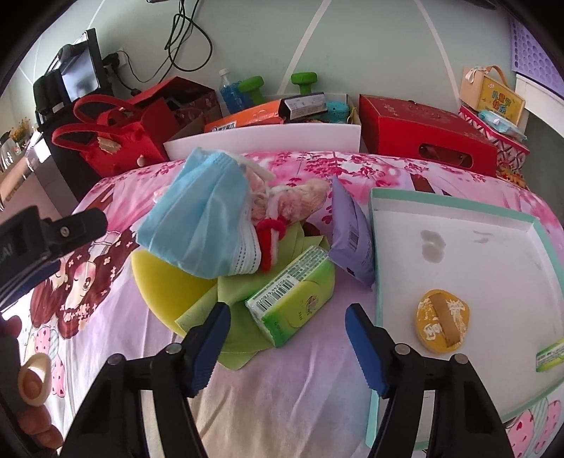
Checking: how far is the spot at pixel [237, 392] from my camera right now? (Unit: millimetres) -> about 129 mm
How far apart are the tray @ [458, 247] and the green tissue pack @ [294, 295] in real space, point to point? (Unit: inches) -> about 7.6 in
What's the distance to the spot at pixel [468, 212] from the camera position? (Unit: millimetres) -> about 195 mm
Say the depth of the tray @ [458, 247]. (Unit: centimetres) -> about 18.1 cm
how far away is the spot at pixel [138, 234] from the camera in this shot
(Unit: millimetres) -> about 107 mm
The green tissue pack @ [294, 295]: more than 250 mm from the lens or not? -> no
